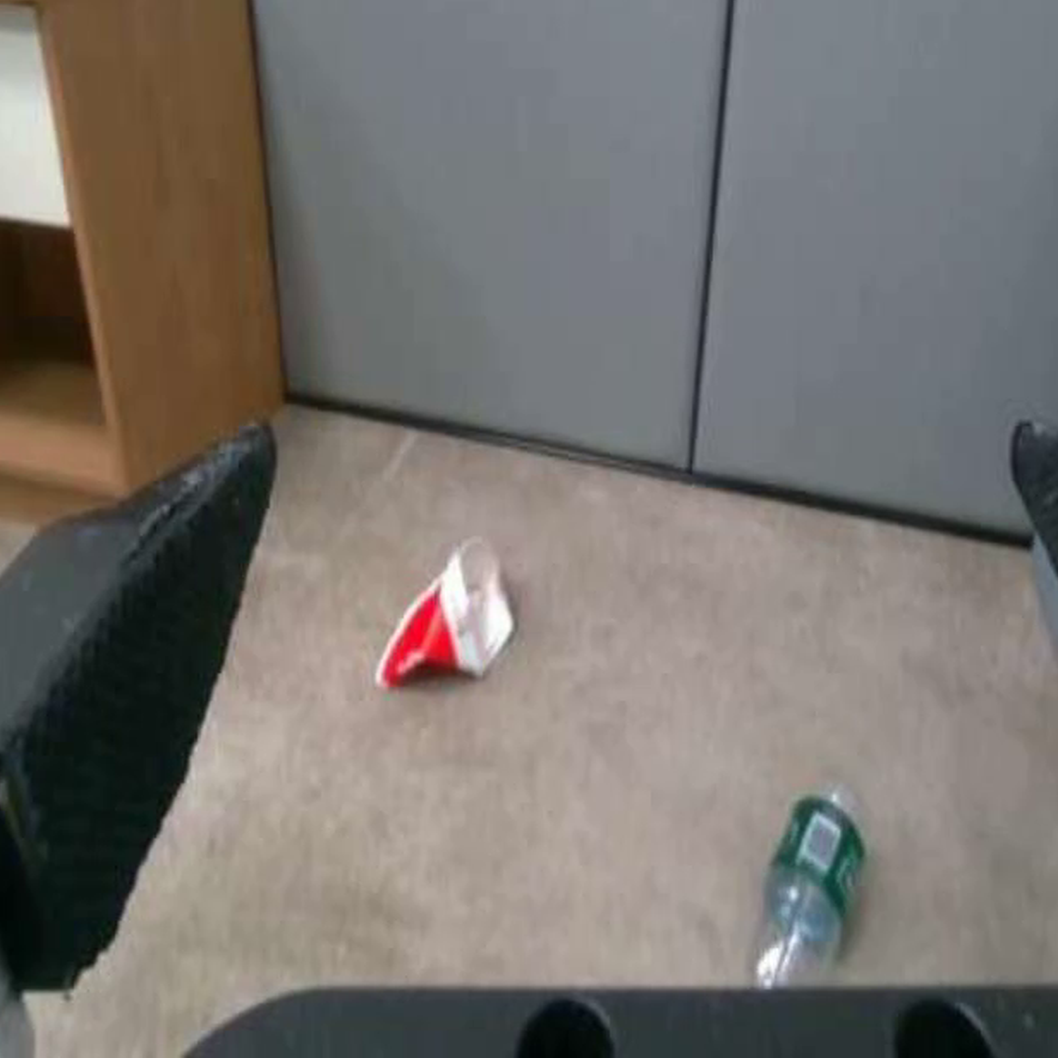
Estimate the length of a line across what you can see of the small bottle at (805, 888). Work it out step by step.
Actual span ≈ 5.9 cm
Edge pixels: (766, 877), (852, 902)
Span in the image = √((852 − 766)² + (902 − 877)²) = 90 px
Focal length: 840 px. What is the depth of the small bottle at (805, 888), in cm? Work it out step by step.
Depth = focal length × actual span / span in the image = 840 × 5.9 / 90 = 55.1 cm
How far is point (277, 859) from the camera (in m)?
0.64
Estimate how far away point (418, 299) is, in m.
1.07
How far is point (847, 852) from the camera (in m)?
0.59
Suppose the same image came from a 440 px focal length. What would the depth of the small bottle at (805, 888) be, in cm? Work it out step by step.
Depth = focal length × actual span / span in the image = 440 × 5.9 / 90 = 28.8 cm
